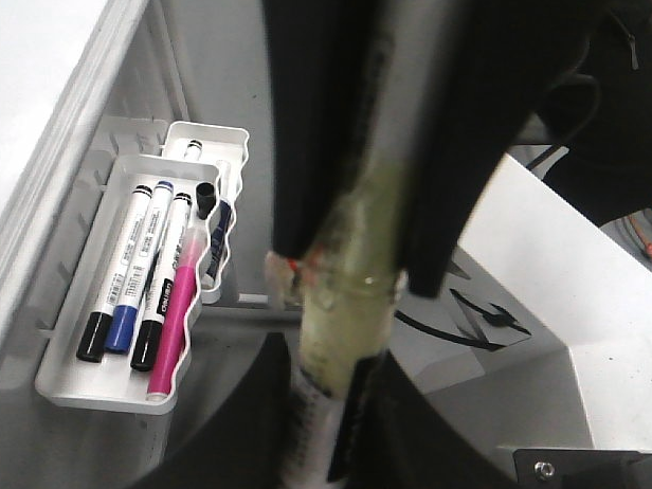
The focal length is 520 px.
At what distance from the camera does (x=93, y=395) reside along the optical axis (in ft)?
1.099

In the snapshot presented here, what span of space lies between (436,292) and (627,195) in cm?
104.6

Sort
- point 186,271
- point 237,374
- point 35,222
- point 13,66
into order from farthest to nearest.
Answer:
point 237,374
point 186,271
point 13,66
point 35,222

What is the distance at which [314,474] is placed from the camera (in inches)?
4.09

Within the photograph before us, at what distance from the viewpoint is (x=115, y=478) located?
0.483 meters

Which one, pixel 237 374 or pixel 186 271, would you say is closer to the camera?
pixel 186 271

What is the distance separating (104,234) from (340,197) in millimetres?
357

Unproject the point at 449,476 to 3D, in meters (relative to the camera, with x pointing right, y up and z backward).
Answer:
(0.015, -0.029, -0.067)

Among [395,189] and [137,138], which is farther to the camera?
[137,138]

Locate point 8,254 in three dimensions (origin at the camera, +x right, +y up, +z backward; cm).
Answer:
(-12.7, -0.4, -21.1)

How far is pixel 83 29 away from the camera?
277mm

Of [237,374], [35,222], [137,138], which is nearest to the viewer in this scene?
[35,222]

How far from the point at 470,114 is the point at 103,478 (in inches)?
19.11

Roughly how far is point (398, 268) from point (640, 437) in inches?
15.97

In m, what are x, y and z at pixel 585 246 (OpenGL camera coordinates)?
(0.211, -0.001, -0.428)

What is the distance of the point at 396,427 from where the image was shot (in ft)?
0.259

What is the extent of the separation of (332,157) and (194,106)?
0.552 meters

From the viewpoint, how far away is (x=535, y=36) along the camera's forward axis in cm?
6.1

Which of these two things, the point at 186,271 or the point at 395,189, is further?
the point at 186,271

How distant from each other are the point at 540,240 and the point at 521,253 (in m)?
0.020

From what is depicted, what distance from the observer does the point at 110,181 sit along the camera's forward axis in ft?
1.337

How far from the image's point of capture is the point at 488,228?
1.351 ft

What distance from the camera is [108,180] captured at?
1.338 feet
